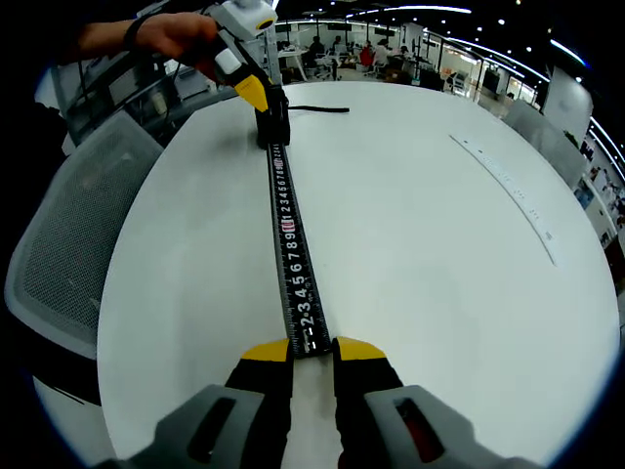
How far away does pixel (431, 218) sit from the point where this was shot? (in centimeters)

The camera is 18.4cm from pixel (431, 218).

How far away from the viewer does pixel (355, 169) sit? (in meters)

Estimated at 0.231m.

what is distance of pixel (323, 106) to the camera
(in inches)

It's about 14.6in away.

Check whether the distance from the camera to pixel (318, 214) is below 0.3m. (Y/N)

Y

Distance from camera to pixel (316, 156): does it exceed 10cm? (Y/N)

Y

